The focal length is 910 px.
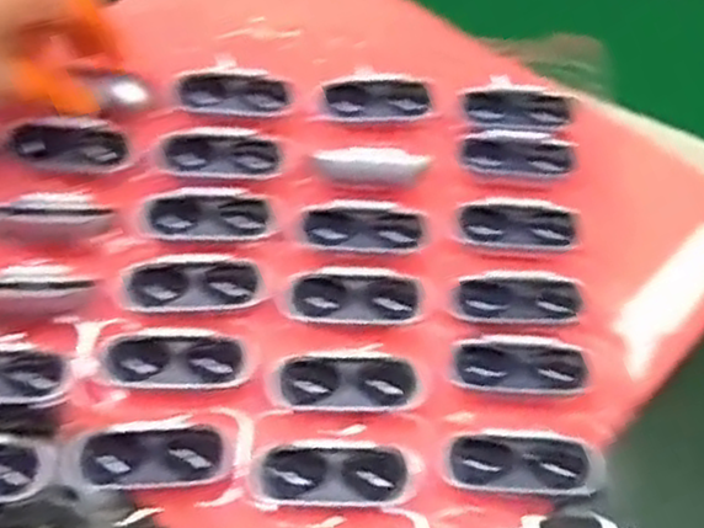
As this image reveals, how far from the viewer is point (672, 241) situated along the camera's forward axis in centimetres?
42.2

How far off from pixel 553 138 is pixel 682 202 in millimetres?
73

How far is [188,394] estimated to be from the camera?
380mm

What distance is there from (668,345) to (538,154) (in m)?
0.113

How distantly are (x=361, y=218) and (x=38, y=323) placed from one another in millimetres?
139

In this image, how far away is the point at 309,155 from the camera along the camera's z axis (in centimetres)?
43.4

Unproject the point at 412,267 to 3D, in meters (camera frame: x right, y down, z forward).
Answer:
(0.027, 0.002, 0.402)

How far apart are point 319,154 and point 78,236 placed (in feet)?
0.364

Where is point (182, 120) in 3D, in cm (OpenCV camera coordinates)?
(-7.8, -6.8, 45.0)

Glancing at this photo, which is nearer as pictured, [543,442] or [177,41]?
[543,442]

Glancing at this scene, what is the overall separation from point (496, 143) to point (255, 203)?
0.117 m

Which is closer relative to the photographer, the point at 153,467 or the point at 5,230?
the point at 153,467

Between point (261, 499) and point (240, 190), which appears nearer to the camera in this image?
point (261, 499)

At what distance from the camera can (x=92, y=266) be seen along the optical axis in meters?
0.419

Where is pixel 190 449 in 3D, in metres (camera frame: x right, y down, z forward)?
(-0.061, 0.072, 0.369)

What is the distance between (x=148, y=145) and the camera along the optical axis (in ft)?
1.468

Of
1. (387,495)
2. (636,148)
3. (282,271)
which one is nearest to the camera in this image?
(387,495)

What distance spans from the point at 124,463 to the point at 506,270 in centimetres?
17.3

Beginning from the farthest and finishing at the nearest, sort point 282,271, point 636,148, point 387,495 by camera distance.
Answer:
point 636,148, point 282,271, point 387,495

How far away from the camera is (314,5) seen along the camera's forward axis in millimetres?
479

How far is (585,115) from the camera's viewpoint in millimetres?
449

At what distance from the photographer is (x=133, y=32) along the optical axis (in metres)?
0.491

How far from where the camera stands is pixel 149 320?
396mm
